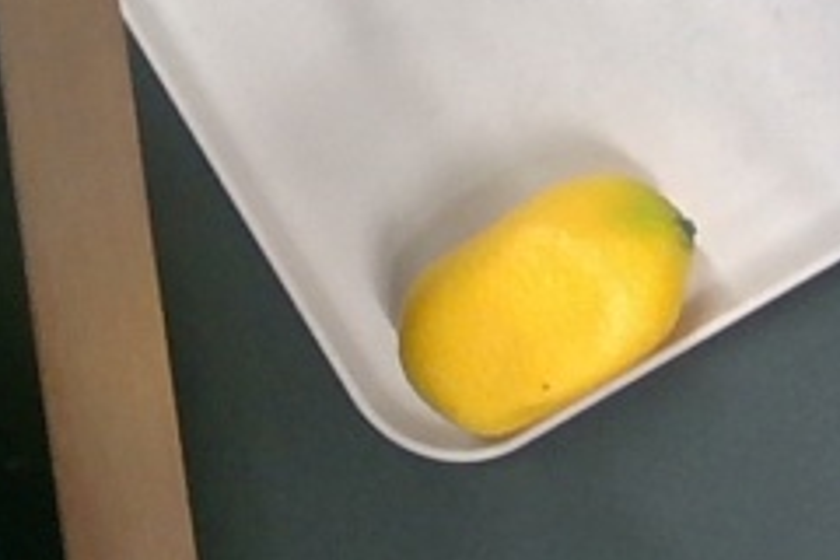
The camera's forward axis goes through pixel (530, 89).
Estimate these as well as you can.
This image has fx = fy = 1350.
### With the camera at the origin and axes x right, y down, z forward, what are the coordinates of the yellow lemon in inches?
(0.2, 2.1, 12.9)

